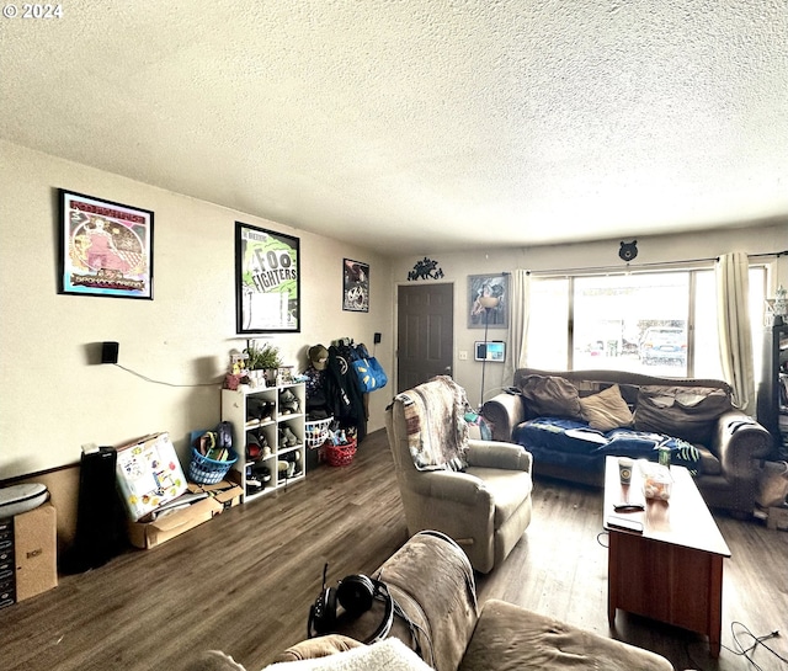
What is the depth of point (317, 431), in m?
3.711
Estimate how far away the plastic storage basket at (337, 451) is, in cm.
388.1
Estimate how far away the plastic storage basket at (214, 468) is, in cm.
283.2
